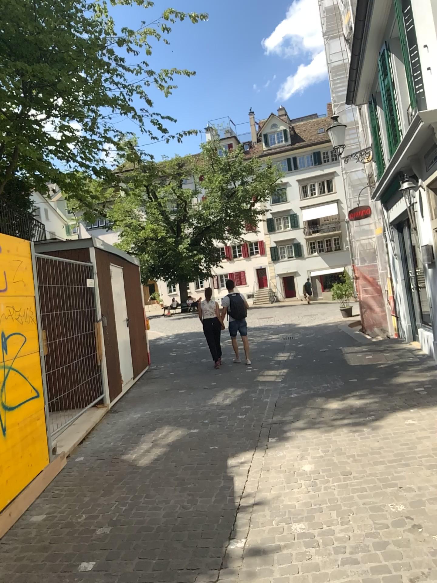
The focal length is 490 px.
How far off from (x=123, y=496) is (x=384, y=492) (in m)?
1.94

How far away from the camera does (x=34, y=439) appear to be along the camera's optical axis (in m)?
4.04

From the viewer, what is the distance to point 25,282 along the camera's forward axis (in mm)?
4051

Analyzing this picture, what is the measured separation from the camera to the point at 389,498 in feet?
10.0

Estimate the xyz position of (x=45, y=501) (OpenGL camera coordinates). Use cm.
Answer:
(-137, -166, -386)

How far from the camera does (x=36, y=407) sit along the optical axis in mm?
4117

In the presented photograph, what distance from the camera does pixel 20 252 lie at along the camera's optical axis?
4.05 meters

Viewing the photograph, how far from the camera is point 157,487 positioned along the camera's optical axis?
12.7ft

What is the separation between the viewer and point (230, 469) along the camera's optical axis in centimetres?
405

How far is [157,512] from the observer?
344 cm

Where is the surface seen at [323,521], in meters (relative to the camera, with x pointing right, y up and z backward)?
(0.62, -1.39, -2.93)

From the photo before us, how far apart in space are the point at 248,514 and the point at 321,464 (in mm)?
857

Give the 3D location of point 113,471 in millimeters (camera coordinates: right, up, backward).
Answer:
(-937, -1611, -4344)

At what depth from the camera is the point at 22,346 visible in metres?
3.92
